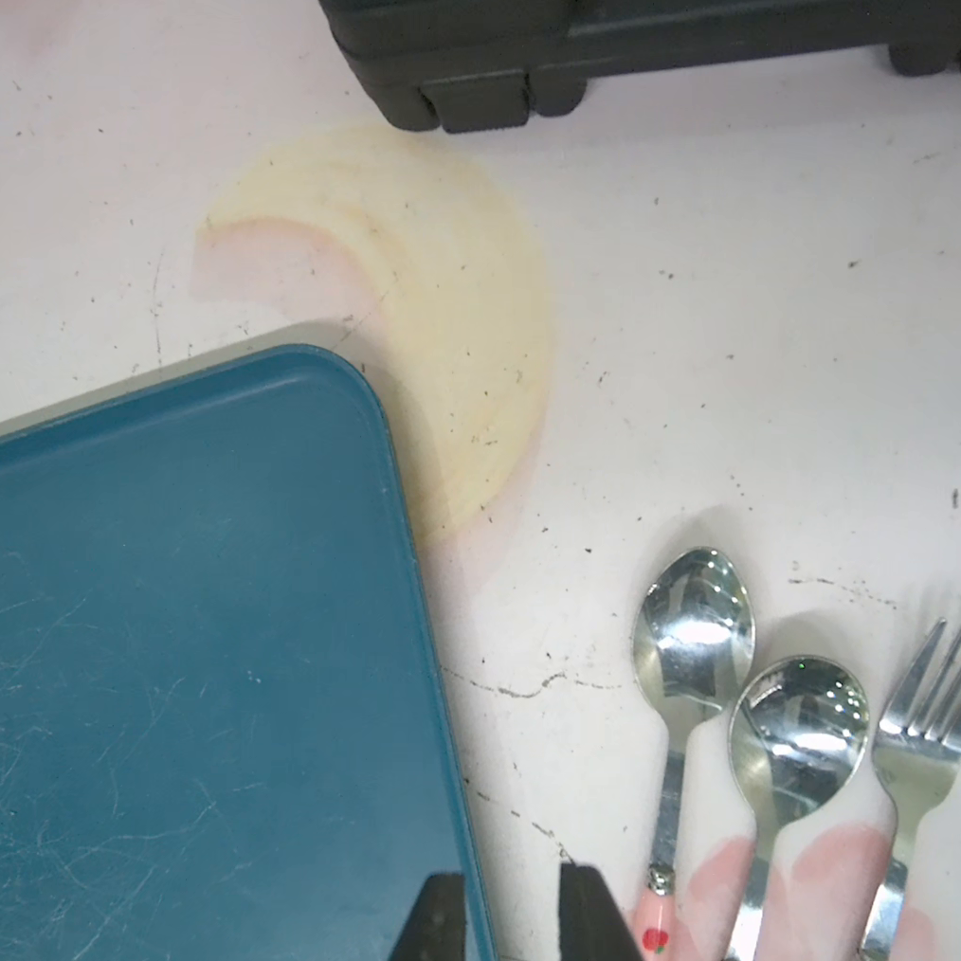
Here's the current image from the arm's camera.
Turned upside down by a half turn, would the image show the spoon located at (801, 725) in its right half? Answer: No
Hit the blue tray located at (36, 816) sideways toward the farthest side edge of the frame. Which way is that, left or right? Answer: Right
To nudge the spoon located at (801, 725) with the gripper, which way should the gripper head, left or right, from the camera's view? Answer: Right
